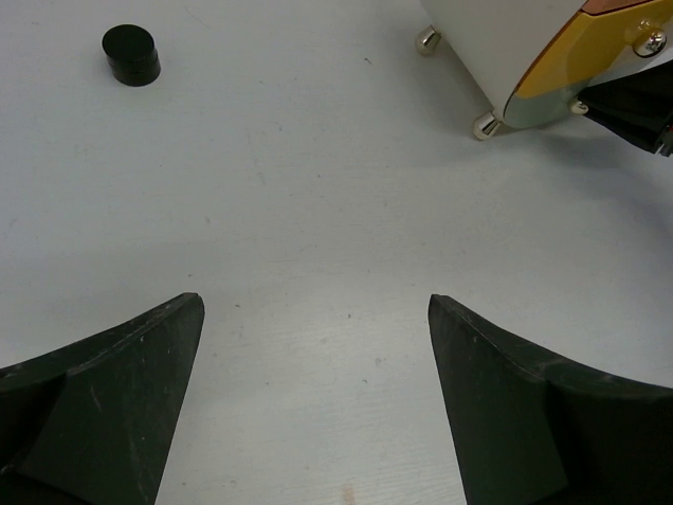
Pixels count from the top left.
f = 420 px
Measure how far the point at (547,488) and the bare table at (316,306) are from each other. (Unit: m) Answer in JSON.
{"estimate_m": 0.288}
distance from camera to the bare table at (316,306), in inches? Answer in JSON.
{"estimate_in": 14.0}
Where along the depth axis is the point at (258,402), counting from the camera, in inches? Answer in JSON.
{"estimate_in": 12.6}
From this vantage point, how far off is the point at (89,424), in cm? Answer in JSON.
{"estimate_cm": 8.1}
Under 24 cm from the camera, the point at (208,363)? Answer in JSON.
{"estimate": false}
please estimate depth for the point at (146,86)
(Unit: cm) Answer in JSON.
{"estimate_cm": 39.9}
